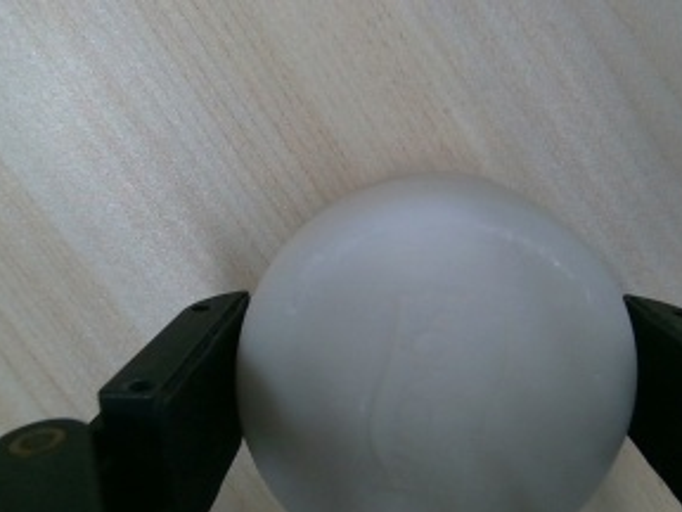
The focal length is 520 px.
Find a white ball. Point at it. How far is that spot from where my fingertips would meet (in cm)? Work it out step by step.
Where the fingertips would meet: pixel (420, 323), depth ≈ 11.2 cm
White ball: pixel (439, 349), depth ≈ 7.1 cm
Ahead = object depth − fingertip depth = 7.1 − 11.2 = -4.1 cm
Right of the fingertips ≈ -0.1 cm
Down from the fingertips ≈ 0.1 cm
Distance = √(ahead² + right² + down²) = √((-4.1)² + (-0.1)² + 0.1²) = 4.1 cm
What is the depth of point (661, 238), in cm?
10.8
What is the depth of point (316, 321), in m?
0.072
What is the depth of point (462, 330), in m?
0.071
